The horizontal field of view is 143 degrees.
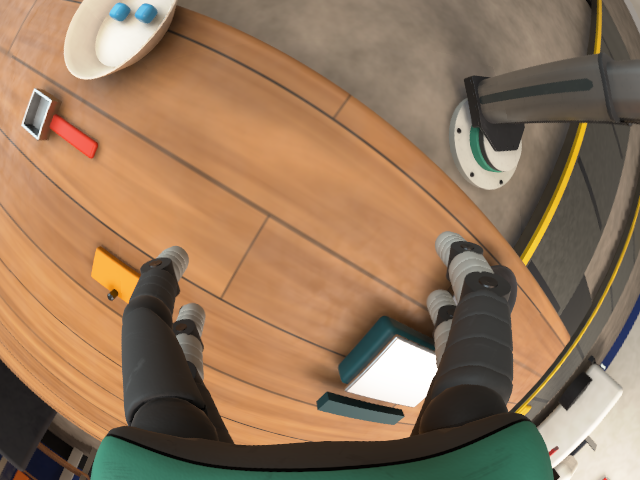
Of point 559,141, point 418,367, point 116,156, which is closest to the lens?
point 116,156

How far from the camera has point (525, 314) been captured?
0.349m

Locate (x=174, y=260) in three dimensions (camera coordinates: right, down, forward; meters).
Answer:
(-0.071, 0.010, 0.110)

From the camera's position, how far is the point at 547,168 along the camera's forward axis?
112.6 cm

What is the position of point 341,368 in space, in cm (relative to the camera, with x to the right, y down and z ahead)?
(2.7, 16.2, 29.4)

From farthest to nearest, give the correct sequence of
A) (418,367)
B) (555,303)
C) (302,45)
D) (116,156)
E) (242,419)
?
(555,303) → (302,45) → (242,419) → (418,367) → (116,156)

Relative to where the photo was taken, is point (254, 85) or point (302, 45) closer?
point (254, 85)

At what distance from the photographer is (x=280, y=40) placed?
80.5 centimetres

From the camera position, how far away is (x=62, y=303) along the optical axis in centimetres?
23.6

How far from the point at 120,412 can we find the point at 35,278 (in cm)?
30.1

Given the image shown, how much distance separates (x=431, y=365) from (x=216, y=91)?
387 millimetres

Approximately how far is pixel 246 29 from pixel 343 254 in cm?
106.3

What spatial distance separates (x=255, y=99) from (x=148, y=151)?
0.119 m

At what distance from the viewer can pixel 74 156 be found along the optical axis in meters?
0.188

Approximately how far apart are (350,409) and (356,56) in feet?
3.748

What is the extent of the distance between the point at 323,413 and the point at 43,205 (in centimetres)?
51.6

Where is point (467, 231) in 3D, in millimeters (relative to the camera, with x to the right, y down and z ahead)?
(180, -10, 277)

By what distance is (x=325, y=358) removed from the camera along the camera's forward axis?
1.002 feet

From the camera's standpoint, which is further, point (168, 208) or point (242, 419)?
point (242, 419)

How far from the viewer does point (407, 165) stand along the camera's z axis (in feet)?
0.800

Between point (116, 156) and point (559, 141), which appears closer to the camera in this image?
point (116, 156)

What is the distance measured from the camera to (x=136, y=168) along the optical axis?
20.8cm

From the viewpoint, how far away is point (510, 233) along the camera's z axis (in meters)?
1.215
